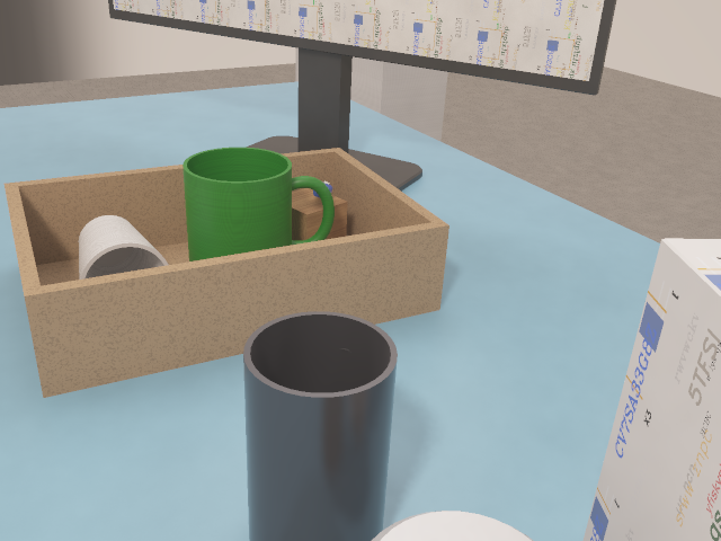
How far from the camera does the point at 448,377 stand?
0.511 m

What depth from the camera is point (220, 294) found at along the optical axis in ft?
1.623

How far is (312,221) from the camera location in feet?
2.075

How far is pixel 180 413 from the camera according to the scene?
1.517ft

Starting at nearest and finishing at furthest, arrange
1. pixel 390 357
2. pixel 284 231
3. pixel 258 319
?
pixel 390 357 → pixel 258 319 → pixel 284 231

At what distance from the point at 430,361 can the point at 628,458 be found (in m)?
0.276

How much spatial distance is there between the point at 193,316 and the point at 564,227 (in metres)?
0.426

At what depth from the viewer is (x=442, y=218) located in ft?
2.506

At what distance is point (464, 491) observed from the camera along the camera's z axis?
413mm

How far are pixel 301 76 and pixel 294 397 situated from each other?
59.2 centimetres

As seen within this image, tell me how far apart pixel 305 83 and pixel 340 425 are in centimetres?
59.0

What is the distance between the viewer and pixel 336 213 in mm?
650

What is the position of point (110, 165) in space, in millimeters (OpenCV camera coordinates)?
(-293, -124, 858)

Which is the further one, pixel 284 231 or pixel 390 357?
pixel 284 231

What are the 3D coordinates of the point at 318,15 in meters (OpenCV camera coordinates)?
(-0.045, -0.270, 0.774)

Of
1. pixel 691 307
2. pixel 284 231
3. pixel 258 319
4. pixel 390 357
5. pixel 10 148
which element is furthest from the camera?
pixel 10 148

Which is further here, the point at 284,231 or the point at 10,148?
the point at 10,148

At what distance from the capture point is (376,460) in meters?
0.332

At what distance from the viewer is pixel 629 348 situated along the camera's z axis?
0.555 m

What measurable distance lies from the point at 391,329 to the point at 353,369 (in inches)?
7.77

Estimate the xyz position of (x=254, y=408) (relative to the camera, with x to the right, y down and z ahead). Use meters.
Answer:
(-0.047, 0.060, 0.319)

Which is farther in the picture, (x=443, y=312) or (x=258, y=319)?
(x=443, y=312)

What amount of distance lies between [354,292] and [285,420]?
24.4 centimetres
